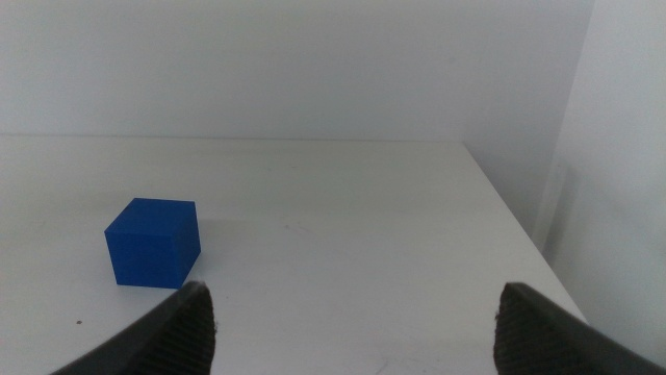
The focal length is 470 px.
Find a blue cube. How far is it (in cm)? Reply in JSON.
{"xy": [151, 233], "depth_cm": 34.9}
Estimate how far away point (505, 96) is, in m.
0.628
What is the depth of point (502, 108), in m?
0.636
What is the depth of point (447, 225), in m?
0.461
